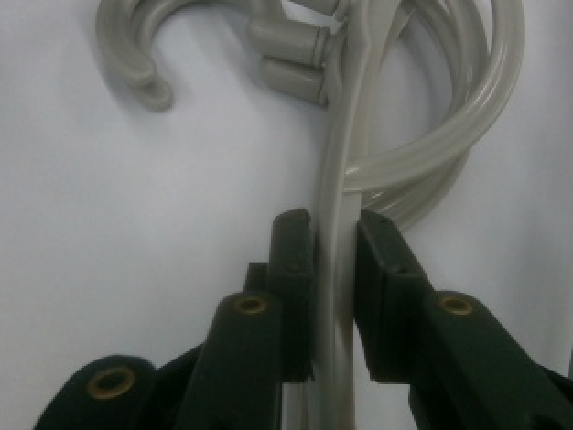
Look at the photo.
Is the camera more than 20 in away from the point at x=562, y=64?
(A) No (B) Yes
(A)
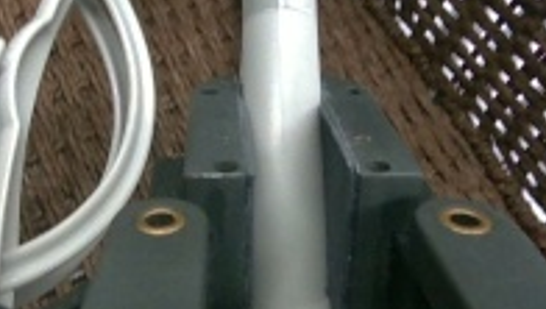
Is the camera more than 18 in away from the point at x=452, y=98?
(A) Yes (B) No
(B)
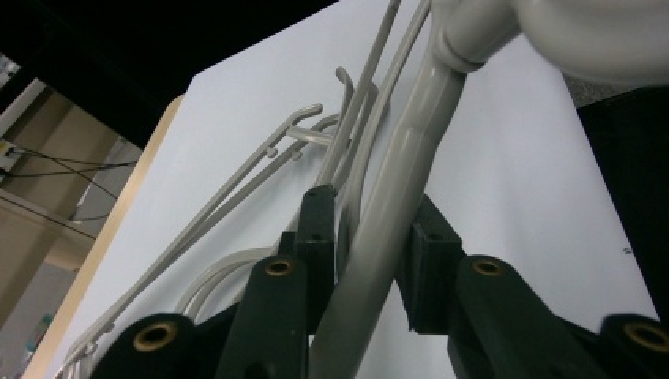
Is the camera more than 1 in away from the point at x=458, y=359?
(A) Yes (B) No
(A)
